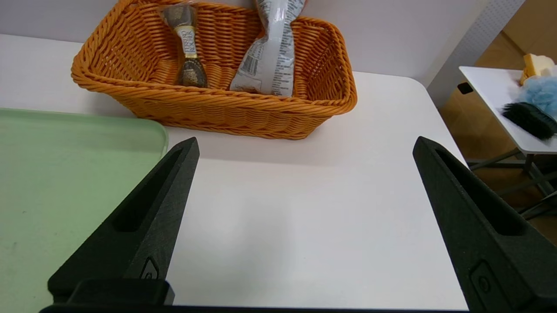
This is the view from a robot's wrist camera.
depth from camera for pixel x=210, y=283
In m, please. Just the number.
0.252
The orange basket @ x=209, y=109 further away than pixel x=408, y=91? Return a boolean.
False
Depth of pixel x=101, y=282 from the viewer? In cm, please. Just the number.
6.2
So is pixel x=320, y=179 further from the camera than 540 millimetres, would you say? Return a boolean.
False
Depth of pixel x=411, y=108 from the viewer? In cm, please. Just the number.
46.6
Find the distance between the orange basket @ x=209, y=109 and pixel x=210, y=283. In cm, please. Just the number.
17.8
